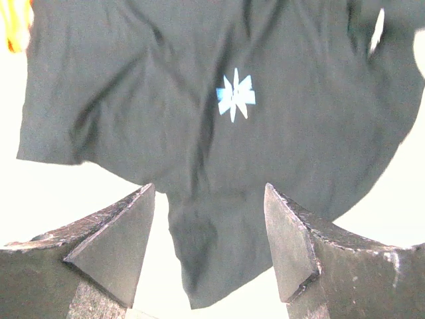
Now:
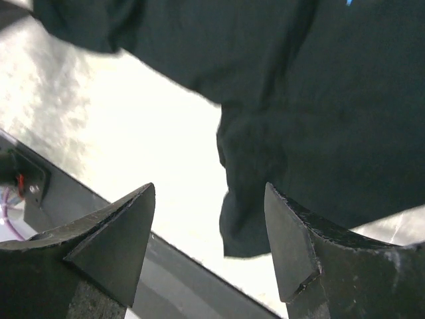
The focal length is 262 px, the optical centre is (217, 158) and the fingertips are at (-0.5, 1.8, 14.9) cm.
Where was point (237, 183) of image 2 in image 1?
[183, 257]
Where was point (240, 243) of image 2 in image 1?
[200, 297]
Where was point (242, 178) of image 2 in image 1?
[186, 252]
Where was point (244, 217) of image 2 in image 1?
[196, 277]
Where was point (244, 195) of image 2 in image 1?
[190, 263]
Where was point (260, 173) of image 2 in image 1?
[199, 245]
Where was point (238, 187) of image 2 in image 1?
[184, 260]
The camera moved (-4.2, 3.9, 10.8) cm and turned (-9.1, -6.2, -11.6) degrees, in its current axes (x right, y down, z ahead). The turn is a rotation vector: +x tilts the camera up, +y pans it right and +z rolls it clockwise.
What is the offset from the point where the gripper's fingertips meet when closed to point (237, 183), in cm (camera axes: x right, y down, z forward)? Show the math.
Match in image 1: (183, 257)
Lens distortion: small
With the camera's turn undone = (183, 257) rotated by (9.1, 6.2, 11.6) degrees = (198, 206)
Shift in x = 198 - 237 = -39 px
Pixels from centre = 198 - 217 = -19 px
Depth = (focal length · move right - pixels from centre · move ahead) / shift = (262 · (-4.2) - (-19) · 10.8) / (-39) = (-1100.4 - (-205.2)) / (-39) = -895.2 / (-39) = 23.0 cm
Right of the camera = (x - centre x) · depth / focal length = (237 - 217) · 23.0 / 262 = 1.8 cm
Down from the camera = (y - centre y) · depth / focal length = (183 - 158) · 23.0 / 262 = 2.2 cm
From the fingertips = (right, down, depth) - fingertips = (1.8, 2.2, 23.0) - (-0.5, 1.8, 14.9) = (2.3, 0.4, 8.1) cm
Between the fingers? no
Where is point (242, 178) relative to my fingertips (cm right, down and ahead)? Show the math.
Match in image 1: (186, 252)
Lens distortion: small
With the camera's turn undone = (186, 252) rotated by (9.1, 6.2, 11.6) degrees = (202, 202)
Shift in x = 202 - 242 = -40 px
Pixels from centre = 202 - 217 = -15 px
Depth = (focal length · move right - pixels from centre · move ahead) / shift = (262 · (-4.2) - (-15) · 10.8) / (-40) = (-1100.4 - (-162)) / (-40) = -938.4 / (-40) = 23.5 cm
Right of the camera = (x - centre x) · depth / focal length = (242 - 217) · 23.5 / 262 = 2.2 cm
Down from the camera = (y - centre y) · depth / focal length = (178 - 158) · 23.5 / 262 = 1.8 cm
From the fingertips = (right, down, depth) - fingertips = (2.2, 1.8, 23.5) - (-0.5, 1.8, 14.9) = (2.7, 0.0, 8.6) cm
Between the fingers? no
